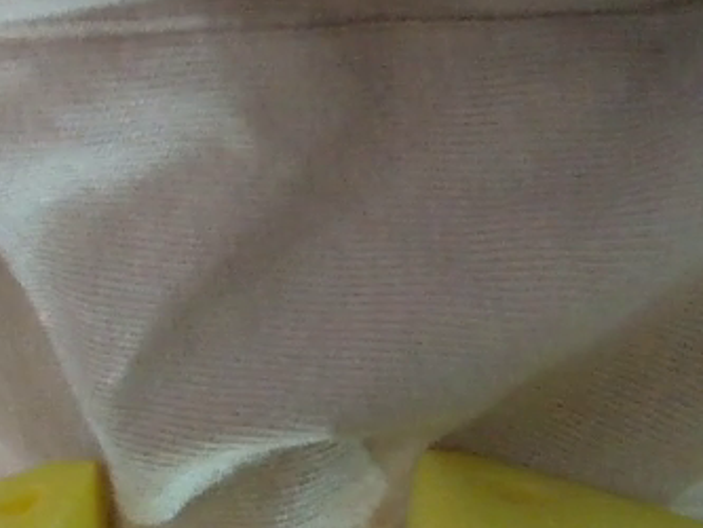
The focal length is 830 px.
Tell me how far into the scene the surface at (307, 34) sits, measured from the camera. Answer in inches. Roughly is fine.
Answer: 3 in or so.
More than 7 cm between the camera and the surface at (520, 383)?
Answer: Yes
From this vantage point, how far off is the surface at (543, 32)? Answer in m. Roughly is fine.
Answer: 0.07 m or so.
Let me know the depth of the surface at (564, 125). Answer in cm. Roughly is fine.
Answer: Close to 7 cm.
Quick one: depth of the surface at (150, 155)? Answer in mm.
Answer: Somewhere near 75 mm.
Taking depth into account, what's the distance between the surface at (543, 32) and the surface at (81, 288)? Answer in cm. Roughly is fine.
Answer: Around 5 cm.
